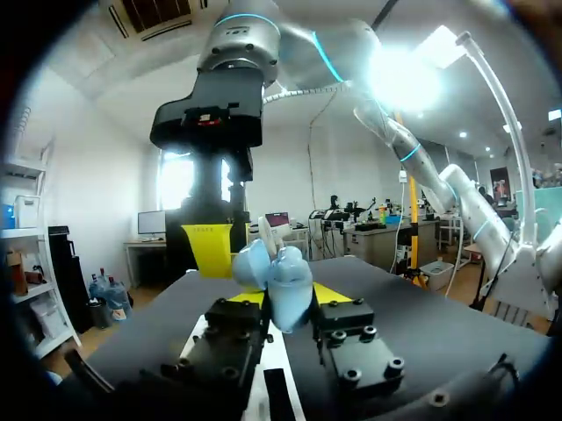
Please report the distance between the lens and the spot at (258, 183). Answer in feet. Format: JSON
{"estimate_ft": 9.3}
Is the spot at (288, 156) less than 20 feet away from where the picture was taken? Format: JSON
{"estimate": true}
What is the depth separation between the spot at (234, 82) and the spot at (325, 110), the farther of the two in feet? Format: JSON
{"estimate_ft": 8.2}
